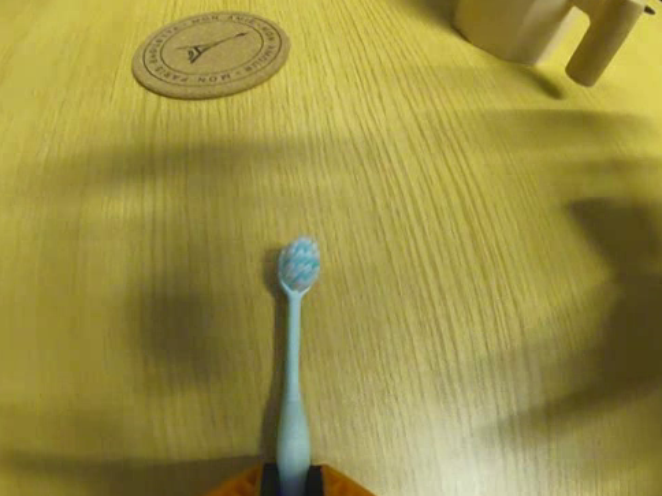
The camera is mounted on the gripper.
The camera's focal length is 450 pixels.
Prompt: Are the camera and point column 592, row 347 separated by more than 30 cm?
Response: No.

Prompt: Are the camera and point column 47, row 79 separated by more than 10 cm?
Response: Yes.

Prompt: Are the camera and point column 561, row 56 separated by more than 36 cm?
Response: No.

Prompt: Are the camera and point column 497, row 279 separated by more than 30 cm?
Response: No.

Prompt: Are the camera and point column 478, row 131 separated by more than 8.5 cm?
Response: Yes.

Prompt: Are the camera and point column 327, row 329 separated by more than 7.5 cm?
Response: Yes.

